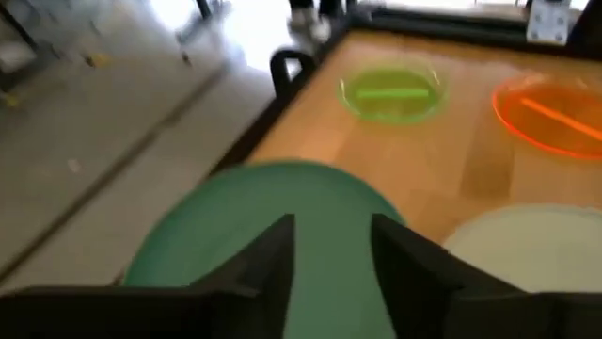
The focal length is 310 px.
In image coordinates, the gripper lies on the following side of the teal plate seen at (235, 205): right.
Moving the teal plate seen at (235, 205) over to the small green plate seen at (391, 94) requires a horizontal shift in the frame to the right.
The vertical direction in the picture that takes the teal plate seen at (235, 205) to the small green plate seen at (391, 94) is up.
